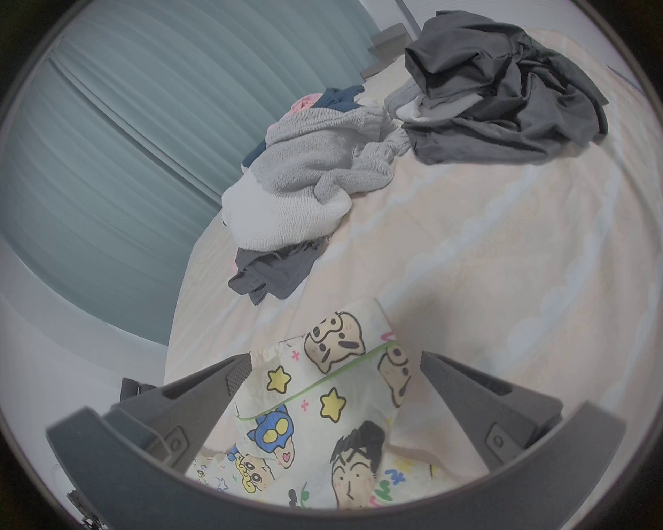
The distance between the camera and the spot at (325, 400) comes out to 10.4 centimeters.
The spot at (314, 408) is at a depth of 10.4 centimeters.
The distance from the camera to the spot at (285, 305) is 18.5 centimeters.
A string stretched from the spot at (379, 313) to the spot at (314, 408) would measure 8.1 centimeters.
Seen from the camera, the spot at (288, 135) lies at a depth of 19.2 centimeters.
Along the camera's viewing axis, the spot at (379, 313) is 12.2 centimeters out.
